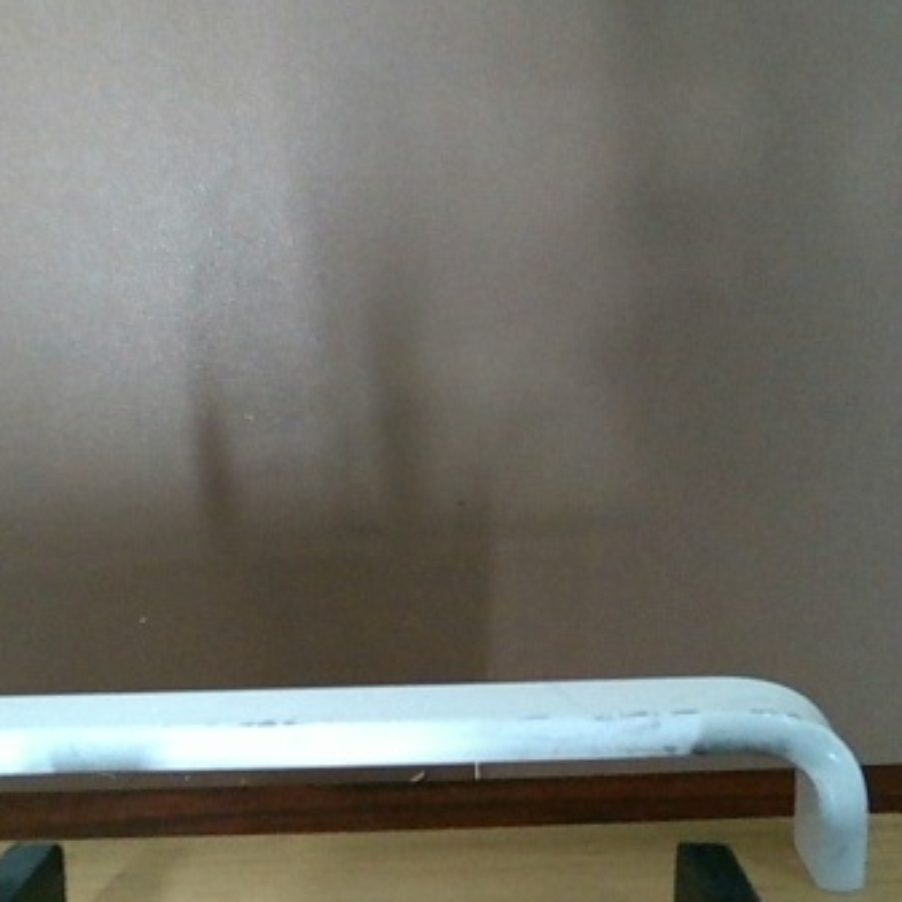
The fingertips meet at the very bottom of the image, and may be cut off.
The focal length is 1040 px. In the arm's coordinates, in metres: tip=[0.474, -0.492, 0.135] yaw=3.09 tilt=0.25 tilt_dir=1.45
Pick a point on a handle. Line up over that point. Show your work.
Handle: pixel (299, 734)
Spot straight below the gripper: (375, 874)
Gap right in the picture ≈ -0.009 m
Gap up in the picture ≈ 0.027 m
Picture right, in the arm's axes = (cos(yaw), sin(yaw)) = (cos(3.09), sin(3.09)) = (-0.999, 0.052)
Picture up, in the arm's axes = (-sin(yaw), cos(yaw)) = (-0.052, -0.999)
Move = gap right × picture right + gap up × picture up = -0.009 × (-0.999, 0.052) + 0.027 × (-0.052, -0.999) = (0.008, -0.027) m
Target = tip + move = (0.474, -0.492) + (0.008, -0.027) = (0.482, -0.519) m
Length of the move = √(0.008² + (-0.027)²) = 0.028 m
Lined up already (within 0.02 m)? 0.028 ≥ 0.02, so no
